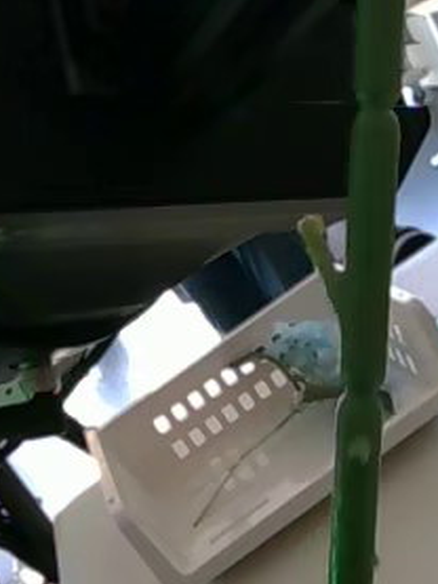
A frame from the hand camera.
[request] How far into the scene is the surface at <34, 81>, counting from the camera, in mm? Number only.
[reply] 133
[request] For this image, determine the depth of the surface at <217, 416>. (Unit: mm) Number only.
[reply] 1026
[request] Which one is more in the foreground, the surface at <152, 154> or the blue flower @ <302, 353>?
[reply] surface at <152, 154>
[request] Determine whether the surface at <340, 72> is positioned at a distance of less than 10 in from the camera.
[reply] yes
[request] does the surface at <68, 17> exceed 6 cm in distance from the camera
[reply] yes
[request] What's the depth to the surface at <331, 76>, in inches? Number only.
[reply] 6.6
